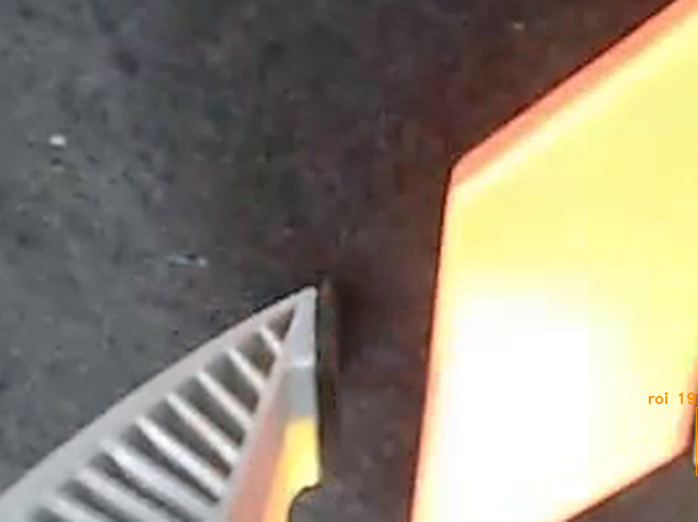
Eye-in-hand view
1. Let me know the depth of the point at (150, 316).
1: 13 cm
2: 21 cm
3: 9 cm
1
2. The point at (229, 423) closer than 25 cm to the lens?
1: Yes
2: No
1
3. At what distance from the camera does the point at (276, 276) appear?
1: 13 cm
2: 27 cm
1
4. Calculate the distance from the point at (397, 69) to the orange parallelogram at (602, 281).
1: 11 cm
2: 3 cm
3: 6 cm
2
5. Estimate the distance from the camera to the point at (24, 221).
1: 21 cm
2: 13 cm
2
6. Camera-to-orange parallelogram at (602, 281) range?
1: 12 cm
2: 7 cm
1
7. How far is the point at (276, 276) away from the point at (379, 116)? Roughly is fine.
2 cm
